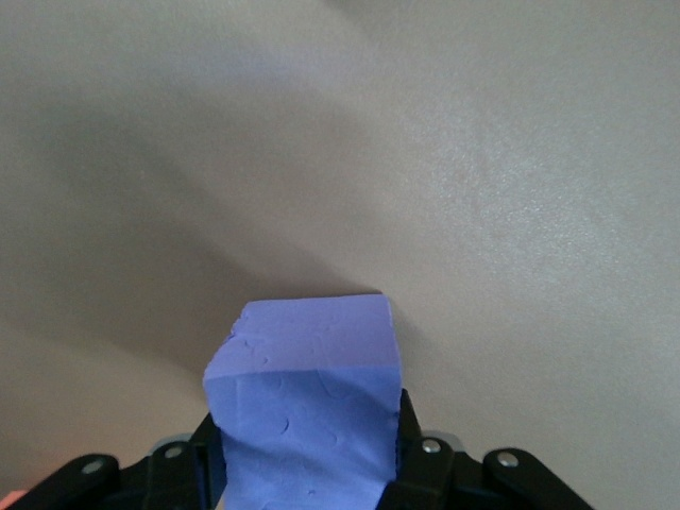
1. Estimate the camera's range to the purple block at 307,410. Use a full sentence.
In camera coordinates, the purple block at 307,410 has a depth of 12.1 cm.
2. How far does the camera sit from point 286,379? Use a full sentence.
The camera is separated from point 286,379 by 12.0 cm.
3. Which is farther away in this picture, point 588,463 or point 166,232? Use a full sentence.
Between point 588,463 and point 166,232, the greater distance from the camera belongs to point 588,463.
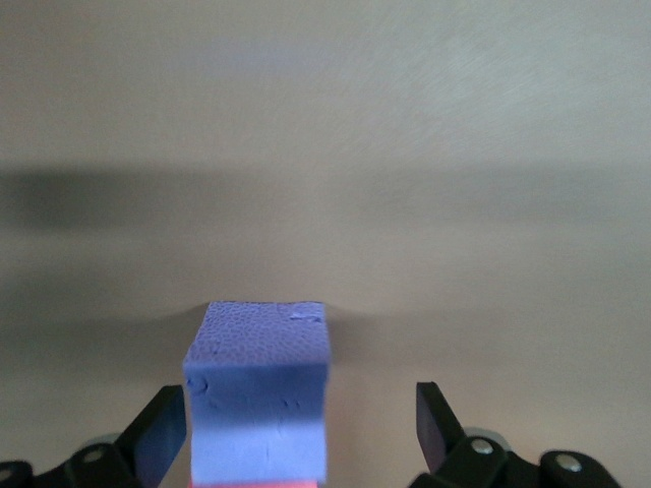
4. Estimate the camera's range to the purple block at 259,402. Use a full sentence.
In camera coordinates, the purple block at 259,402 has a depth of 15.2 cm.
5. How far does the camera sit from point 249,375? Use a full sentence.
The camera is separated from point 249,375 by 15.0 cm.
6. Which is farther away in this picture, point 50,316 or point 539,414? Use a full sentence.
Between point 50,316 and point 539,414, the greater distance from the camera belongs to point 539,414.
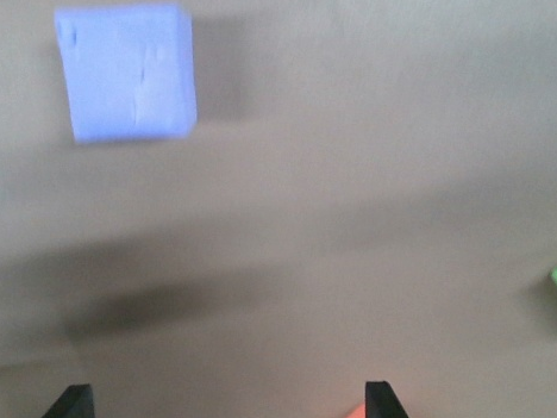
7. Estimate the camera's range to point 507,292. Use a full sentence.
In camera coordinates, point 507,292 has a depth of 34.1 cm.
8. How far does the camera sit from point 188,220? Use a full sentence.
The camera is separated from point 188,220 by 30.9 cm.
